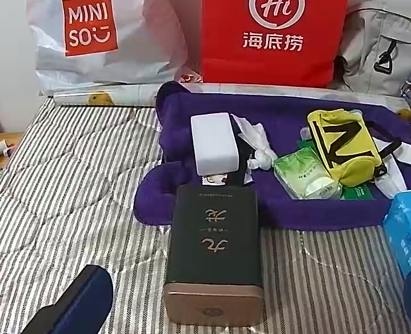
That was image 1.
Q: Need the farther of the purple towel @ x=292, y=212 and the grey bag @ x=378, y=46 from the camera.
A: The grey bag is further.
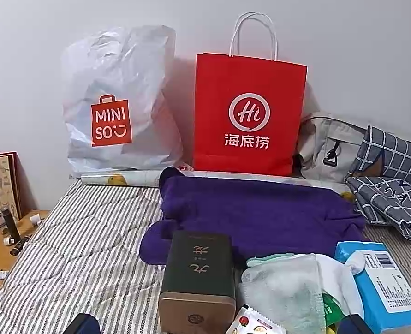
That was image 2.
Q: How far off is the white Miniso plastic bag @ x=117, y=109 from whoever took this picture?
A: Depth: 53.6 centimetres.
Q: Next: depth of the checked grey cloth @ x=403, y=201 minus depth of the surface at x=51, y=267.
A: The checked grey cloth @ x=403, y=201 is 15.4 centimetres farther back.
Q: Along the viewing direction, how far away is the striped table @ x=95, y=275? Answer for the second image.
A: Depth: 35.8 centimetres.
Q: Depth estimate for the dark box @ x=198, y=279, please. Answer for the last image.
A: I'd estimate 28.3 centimetres.
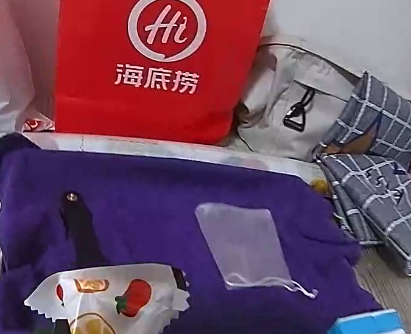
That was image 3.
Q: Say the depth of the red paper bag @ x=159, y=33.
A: The depth is 38.9 centimetres.
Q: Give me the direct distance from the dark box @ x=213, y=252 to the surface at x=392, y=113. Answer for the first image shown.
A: Just about 38.6 centimetres.
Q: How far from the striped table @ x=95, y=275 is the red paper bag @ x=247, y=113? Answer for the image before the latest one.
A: It's about 42.4 centimetres.
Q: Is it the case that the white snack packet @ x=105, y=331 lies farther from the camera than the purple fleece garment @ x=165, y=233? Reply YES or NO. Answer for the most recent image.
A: NO
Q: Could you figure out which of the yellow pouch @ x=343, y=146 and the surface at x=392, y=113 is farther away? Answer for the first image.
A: the surface at x=392, y=113
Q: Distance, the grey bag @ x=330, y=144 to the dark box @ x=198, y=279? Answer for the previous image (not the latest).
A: Just about 47.8 centimetres.
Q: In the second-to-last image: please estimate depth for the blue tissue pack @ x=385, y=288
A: It's 27.5 centimetres away.
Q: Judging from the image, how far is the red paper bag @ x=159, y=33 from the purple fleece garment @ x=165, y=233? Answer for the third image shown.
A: That's roughly 21.3 centimetres.
